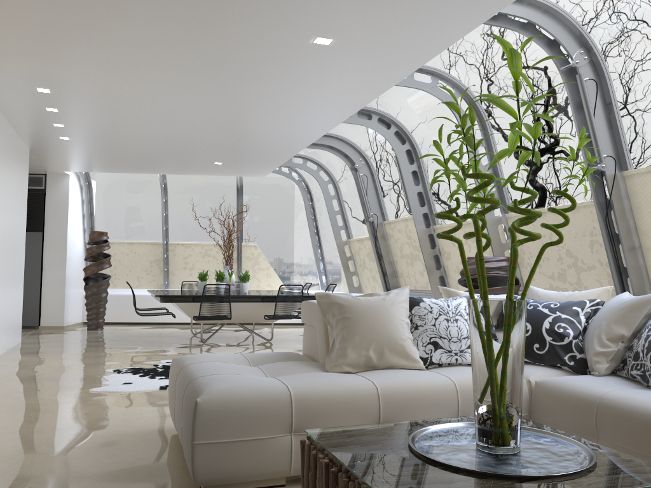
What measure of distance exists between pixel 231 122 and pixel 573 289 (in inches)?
170

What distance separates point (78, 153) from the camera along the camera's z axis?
8.79 metres

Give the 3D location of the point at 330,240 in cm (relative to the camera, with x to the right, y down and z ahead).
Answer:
(10, -7, 1166)

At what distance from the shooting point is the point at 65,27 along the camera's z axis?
4310 mm

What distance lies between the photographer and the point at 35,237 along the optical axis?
10516 millimetres

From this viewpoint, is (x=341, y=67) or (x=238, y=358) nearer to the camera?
(x=238, y=358)

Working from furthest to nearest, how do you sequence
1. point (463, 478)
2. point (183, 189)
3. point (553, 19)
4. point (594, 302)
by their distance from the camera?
point (183, 189), point (553, 19), point (594, 302), point (463, 478)

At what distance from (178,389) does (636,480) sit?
230cm

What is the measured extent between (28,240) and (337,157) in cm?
596

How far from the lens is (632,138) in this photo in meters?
4.61

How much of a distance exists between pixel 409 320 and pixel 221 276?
573 centimetres

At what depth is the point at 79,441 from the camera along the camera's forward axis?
11.2 ft

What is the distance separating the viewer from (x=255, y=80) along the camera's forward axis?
5427mm

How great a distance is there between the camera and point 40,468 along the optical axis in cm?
293

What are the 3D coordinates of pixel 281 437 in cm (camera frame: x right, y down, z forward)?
(-21, 91, 266)

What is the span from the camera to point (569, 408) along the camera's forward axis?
2863 mm

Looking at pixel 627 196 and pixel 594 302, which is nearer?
pixel 594 302

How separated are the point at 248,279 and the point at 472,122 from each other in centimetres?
740

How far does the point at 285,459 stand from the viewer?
8.72 ft

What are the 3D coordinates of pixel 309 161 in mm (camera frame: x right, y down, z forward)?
(-288, -1534, 10423)

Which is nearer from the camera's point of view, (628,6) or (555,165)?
(628,6)

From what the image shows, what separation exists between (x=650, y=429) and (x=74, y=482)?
2.67m

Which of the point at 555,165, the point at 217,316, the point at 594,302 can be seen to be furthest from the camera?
the point at 217,316
